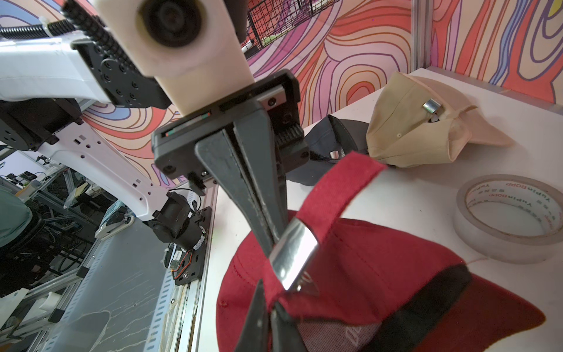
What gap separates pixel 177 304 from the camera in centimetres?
41.9

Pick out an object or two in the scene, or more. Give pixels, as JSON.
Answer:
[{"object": "shiny silver buckle", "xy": [293, 254]}, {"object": "tape roll", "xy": [512, 219]}]

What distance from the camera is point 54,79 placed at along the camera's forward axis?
0.221m

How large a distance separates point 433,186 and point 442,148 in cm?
9.8

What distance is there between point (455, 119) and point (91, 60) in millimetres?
484

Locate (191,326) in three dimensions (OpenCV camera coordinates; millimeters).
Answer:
(-153, 267, 376)

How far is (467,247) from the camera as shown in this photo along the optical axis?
27.5 cm

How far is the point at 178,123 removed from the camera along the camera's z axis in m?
0.131

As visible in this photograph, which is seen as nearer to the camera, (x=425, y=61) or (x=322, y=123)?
(x=322, y=123)

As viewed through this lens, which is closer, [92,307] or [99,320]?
[99,320]

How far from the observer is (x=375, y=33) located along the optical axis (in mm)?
562

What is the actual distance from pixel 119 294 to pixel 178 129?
606 mm

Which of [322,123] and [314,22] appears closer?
[322,123]

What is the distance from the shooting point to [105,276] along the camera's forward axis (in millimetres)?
597

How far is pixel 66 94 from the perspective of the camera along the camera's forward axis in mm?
234

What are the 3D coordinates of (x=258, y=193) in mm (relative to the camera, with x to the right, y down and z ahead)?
(-7, 9, 108)

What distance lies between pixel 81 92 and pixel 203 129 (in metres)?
0.213

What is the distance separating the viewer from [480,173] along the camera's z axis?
329 millimetres
